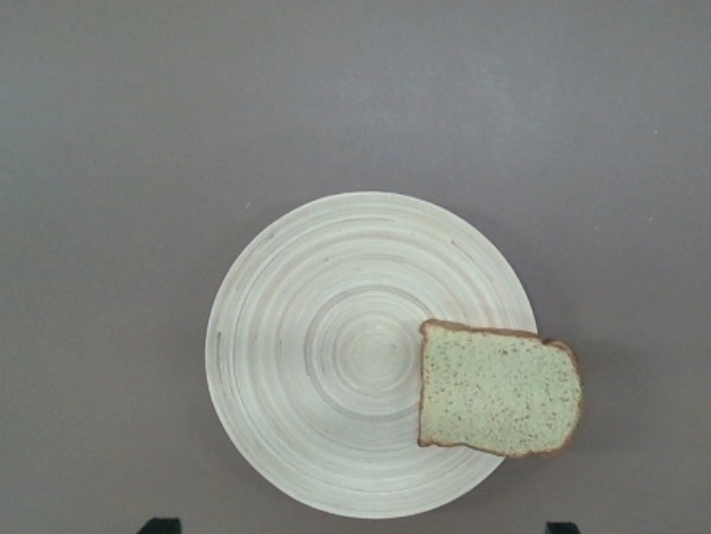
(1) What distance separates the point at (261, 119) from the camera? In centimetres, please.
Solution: 56.9 cm
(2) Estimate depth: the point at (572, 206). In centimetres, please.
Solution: 53.7 cm
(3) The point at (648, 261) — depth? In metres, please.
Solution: 0.532 m
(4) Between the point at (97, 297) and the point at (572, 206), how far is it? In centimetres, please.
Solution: 45.6 cm
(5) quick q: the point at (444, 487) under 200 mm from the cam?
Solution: no
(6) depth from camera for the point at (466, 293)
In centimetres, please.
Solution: 54.0 cm
